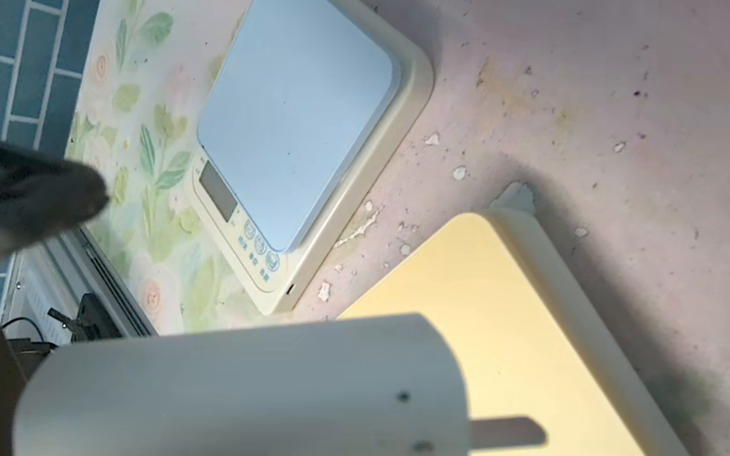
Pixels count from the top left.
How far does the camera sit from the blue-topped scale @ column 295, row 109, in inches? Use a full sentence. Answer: Seen from the camera, the blue-topped scale @ column 295, row 109 lies at a depth of 12.7 inches.
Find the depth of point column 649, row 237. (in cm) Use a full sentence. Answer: Point column 649, row 237 appears at a camera distance of 25.3 centimeters.
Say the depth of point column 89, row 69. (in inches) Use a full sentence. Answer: Measured from the camera, point column 89, row 69 is 21.6 inches away.
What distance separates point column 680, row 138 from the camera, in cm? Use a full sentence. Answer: The camera is separated from point column 680, row 138 by 24.7 centimeters.
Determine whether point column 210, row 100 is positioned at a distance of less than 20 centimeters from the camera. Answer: No
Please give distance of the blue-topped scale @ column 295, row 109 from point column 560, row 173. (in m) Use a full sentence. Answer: The blue-topped scale @ column 295, row 109 and point column 560, row 173 are 0.141 meters apart.
